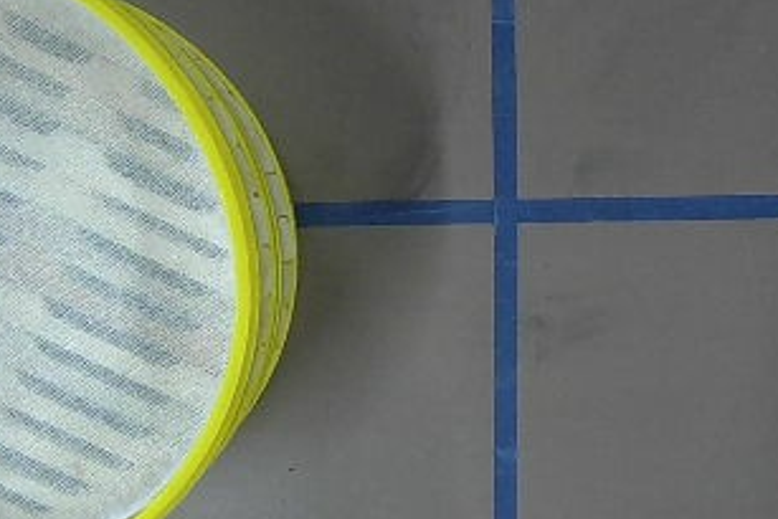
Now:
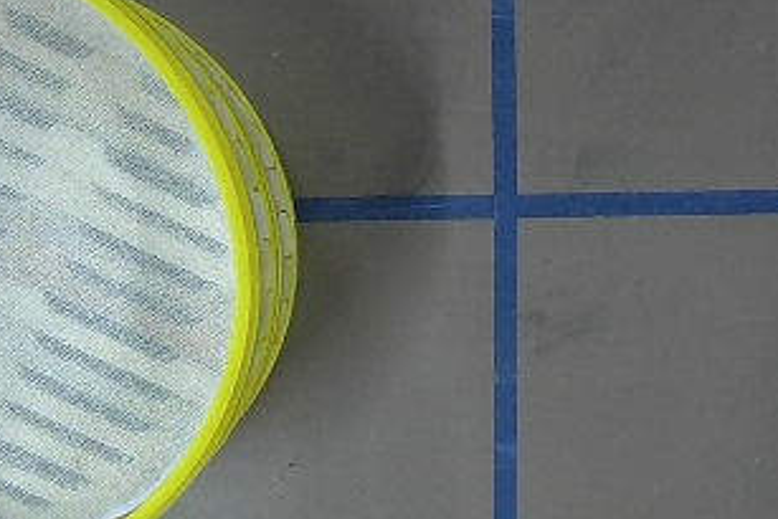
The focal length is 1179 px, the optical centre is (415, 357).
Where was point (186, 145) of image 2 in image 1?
[185, 151]
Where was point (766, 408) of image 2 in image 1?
[766, 413]
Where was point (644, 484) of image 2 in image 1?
[645, 489]
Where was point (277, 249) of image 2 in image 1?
[277, 254]
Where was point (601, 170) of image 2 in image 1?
[602, 175]
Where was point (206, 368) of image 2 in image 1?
[206, 373]
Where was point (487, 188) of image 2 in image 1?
[487, 193]
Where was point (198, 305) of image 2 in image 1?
[198, 310]
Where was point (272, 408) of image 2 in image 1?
[272, 413]
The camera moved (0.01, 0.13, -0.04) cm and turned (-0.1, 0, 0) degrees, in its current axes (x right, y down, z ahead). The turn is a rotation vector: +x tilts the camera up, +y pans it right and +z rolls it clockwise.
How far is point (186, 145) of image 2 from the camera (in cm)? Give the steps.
In image 1: (185, 151)
Lens distortion: small
Corrected for the turn = (185, 151) rotated by (0.1, 0, 0) degrees = (185, 149)
Shift in y = 149 - 145 = 4 px, too small to triangulate
Depth by eye ≈ 40.1 cm
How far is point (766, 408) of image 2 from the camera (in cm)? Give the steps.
In image 1: (766, 413)
Lens distortion: small
Corrected for the turn = (766, 413) rotated by (0.1, 0, 0) degrees = (766, 411)
Shift in y = 411 - 408 = 3 px, too small to triangulate
Depth by eye ≈ 50.2 cm
